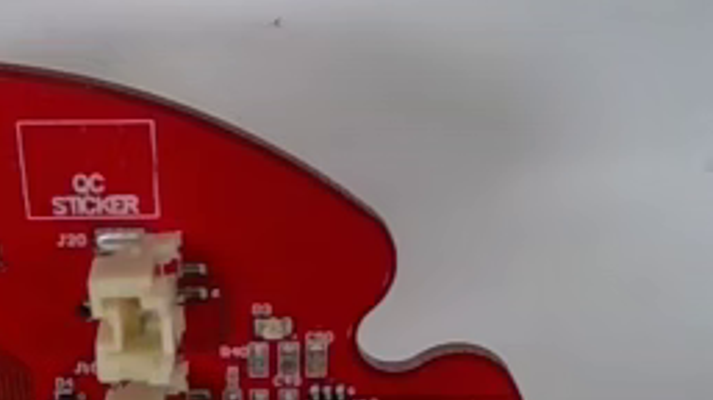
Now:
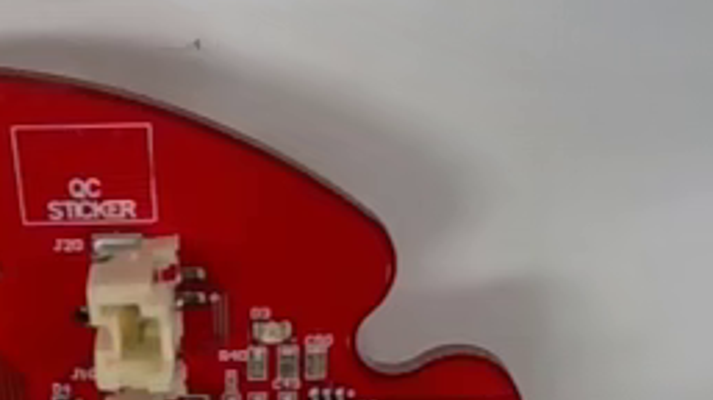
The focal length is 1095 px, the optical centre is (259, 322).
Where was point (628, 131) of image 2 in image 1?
[571, 114]
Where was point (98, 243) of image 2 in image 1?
moved
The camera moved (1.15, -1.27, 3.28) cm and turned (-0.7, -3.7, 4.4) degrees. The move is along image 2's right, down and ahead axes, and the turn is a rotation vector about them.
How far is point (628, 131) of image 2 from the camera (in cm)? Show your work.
In image 1: (571, 114)
Lens distortion: small
Corrected for the turn = (571, 114) rotated by (0.7, 3.7, -4.4) degrees = (632, 69)
Shift in y = 69 - 131 = -62 px
Pixels from centre = 69 - 322 = -253 px
Depth = (focal length · move down - pixels from centre · move ahead) / shift = (1095 · (-1.27) - (-253) · 3.28) / (-62) = (-1390.65 - (-829.84)) / (-62) = -560.81 / (-62) = 9.0 cm
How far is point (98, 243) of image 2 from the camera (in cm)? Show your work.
In image 1: it moved, so can't triangulate
Depth by eye ≈ 8.0 cm
